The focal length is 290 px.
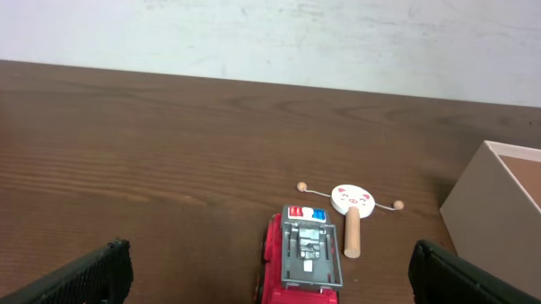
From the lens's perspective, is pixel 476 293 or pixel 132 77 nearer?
pixel 476 293

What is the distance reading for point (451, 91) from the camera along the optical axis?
0.62 meters

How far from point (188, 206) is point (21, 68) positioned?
50.6 centimetres

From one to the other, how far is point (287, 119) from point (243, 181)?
0.572ft

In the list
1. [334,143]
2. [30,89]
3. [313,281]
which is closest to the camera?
[313,281]

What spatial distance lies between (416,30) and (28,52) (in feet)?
2.48

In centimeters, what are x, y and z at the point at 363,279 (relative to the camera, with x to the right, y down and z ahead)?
(8.7, 11.9, 27.0)

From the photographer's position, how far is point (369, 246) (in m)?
0.30

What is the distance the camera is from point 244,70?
0.59 m

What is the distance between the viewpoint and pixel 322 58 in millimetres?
580

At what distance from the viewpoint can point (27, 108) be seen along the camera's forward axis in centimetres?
44.1

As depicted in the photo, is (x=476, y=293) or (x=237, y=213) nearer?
(x=476, y=293)

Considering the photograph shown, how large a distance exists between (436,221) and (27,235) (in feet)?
1.40

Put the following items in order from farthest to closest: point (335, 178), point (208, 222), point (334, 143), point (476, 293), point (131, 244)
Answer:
point (334, 143) → point (335, 178) → point (208, 222) → point (131, 244) → point (476, 293)

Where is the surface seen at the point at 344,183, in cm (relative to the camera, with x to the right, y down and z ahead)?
(9.6, 4.1, 37.8)

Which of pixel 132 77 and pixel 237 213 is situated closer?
pixel 237 213

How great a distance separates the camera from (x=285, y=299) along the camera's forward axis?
198 millimetres

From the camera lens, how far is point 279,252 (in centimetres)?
21.1

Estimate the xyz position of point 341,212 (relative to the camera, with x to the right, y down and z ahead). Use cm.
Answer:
(7.9, 6.7, 32.6)

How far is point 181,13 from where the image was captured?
53.0 centimetres

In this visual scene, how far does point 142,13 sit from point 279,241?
0.51 metres

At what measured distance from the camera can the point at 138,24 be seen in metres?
0.54

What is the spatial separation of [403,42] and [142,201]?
537mm
